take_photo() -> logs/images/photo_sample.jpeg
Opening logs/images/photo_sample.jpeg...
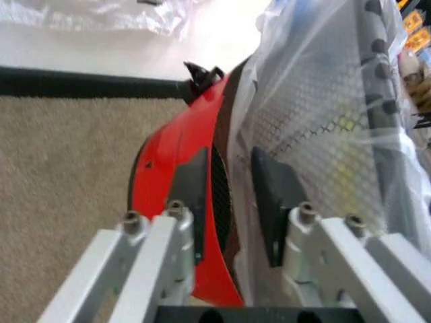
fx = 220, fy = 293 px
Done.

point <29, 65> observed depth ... 36.8cm
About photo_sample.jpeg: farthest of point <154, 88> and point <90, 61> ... point <154, 88>
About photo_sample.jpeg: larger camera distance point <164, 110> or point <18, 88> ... point <164, 110>
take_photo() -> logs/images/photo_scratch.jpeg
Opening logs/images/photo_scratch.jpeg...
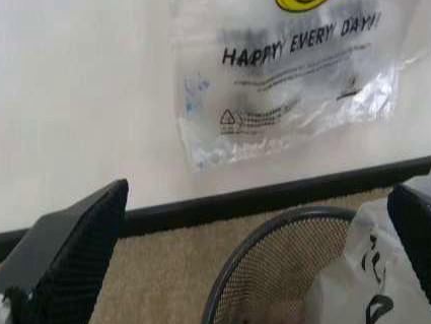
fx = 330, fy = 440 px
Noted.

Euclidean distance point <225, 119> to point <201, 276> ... 24.7cm
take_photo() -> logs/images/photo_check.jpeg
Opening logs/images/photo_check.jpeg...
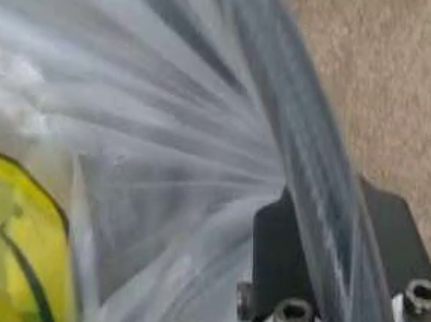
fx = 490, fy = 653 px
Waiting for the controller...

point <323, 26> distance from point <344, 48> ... 3.1cm
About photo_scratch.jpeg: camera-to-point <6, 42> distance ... 38.5cm
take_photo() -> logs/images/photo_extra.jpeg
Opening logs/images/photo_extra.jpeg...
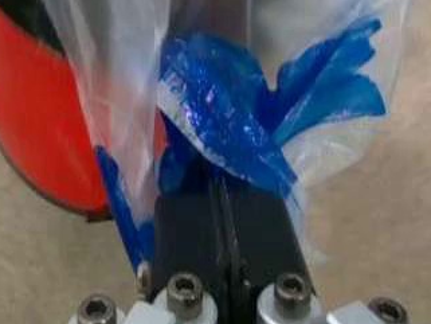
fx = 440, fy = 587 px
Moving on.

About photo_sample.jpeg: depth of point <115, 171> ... 44.8cm
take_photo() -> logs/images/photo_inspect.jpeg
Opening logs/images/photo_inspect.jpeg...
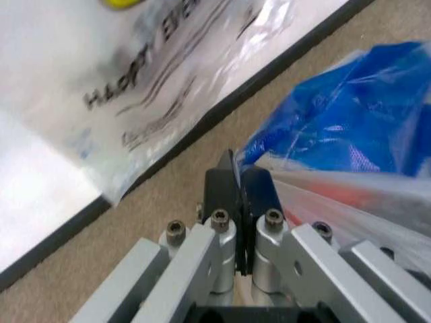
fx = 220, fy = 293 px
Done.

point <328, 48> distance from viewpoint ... 50.6cm
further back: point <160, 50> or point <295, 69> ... point <295, 69>
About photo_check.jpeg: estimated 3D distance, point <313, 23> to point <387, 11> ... 7.2cm
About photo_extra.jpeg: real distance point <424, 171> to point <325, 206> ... 12.5cm
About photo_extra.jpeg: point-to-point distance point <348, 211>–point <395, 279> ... 6.5cm
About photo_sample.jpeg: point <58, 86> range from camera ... 41.3cm
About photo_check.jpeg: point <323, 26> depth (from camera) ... 47.9cm
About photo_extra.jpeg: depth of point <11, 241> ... 41.1cm
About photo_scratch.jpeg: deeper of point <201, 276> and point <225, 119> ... point <201, 276>
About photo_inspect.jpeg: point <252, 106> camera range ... 50.0cm
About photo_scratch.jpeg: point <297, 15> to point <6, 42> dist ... 32.7cm
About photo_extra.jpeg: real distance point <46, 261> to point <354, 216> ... 31.3cm
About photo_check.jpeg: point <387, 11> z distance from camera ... 45.9cm
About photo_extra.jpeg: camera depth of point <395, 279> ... 44.5cm
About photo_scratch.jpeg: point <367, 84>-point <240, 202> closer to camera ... point <367, 84>
